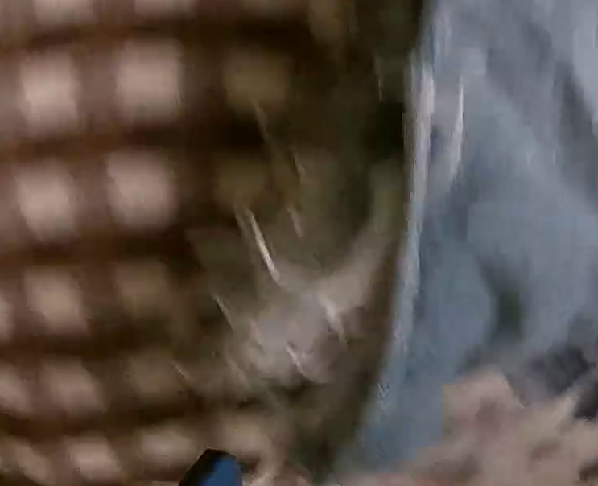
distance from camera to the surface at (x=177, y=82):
0.149 meters
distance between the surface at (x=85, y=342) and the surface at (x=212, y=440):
0.068 meters
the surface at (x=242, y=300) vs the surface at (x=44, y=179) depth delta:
0.024 meters
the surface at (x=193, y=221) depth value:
0.165 meters
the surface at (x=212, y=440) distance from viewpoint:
0.195 meters
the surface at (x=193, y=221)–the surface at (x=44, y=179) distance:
0.056 meters
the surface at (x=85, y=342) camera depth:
0.172 meters
